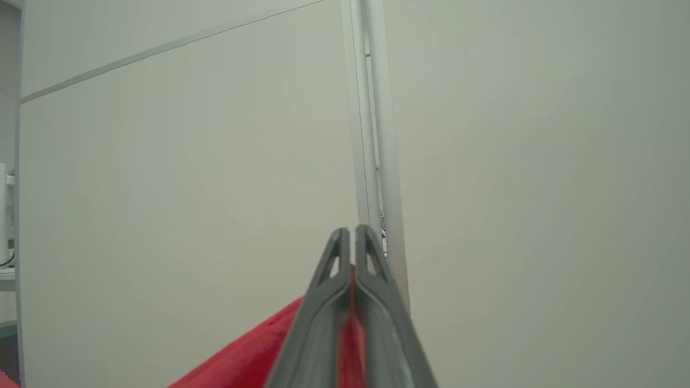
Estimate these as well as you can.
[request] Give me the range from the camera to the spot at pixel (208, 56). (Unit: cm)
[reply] about 66.2 cm
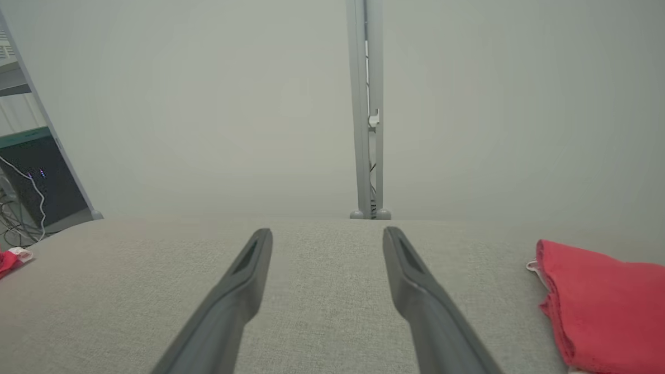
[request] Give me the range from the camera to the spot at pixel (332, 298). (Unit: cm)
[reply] about 28.3 cm
